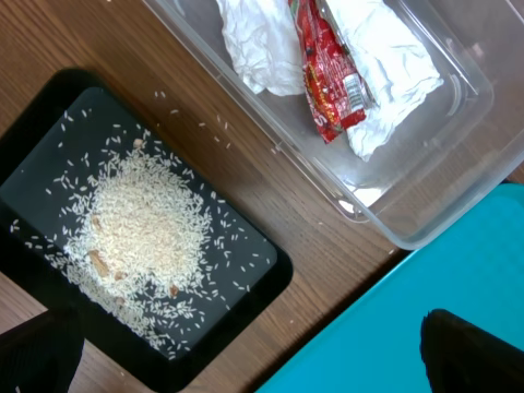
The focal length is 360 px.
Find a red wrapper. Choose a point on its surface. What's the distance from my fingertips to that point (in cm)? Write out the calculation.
Where the fingertips would meet: at (251, 323), depth ≈ 9.5 cm
Red wrapper: at (336, 96), depth ≈ 32.2 cm
Forward = object depth - fingertip depth = 32.2 - 9.5 = 22.7 cm
Right of the fingertips ≈ 7.6 cm
Down from the fingertips ≈ -12.5 cm
Total distance = √(forward² + right² + down²) = √(22.7² + 7.6² + (-12.5)²) = 27.0 cm
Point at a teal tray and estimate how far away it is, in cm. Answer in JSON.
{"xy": [507, 271], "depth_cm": 38.3}
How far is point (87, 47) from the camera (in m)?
0.327
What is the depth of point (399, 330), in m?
0.387
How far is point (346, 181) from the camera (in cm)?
35.6
